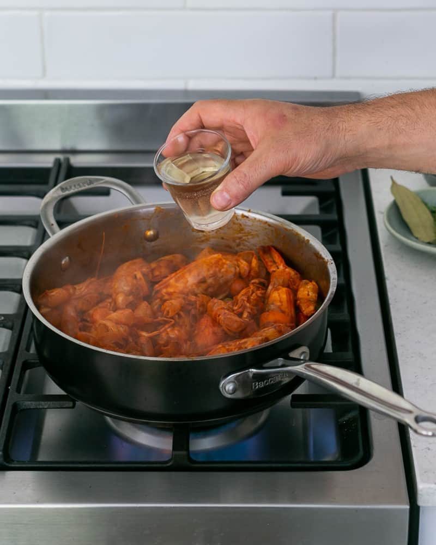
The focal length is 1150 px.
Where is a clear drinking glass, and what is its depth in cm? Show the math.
Pixel: (196, 174)
Edges: (188, 131), (205, 230)
Size in the image = √((205 − 188)² + (230 − 131)²) = 100 px
Real size ≈ 9.2 cm
Distance = focal length × real size / size in the image = 1150 × 9.2 / 100 = 105.8 cm
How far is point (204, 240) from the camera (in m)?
1.198
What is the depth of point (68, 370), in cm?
96.8
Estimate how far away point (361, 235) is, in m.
1.223
